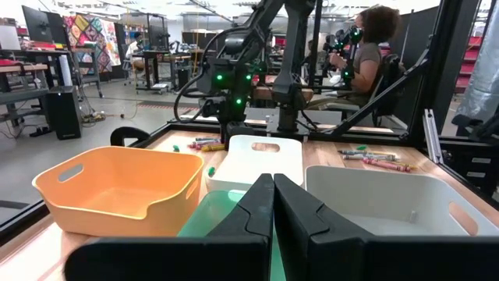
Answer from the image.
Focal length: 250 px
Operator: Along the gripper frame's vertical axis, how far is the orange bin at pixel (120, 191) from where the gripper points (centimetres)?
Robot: 17.9 down
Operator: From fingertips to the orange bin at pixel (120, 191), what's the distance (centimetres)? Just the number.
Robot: 42.0
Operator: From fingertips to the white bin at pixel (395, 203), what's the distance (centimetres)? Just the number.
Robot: 36.5
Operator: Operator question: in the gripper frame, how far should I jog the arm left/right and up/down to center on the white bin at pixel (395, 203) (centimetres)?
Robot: 21.6 right; 16.8 down
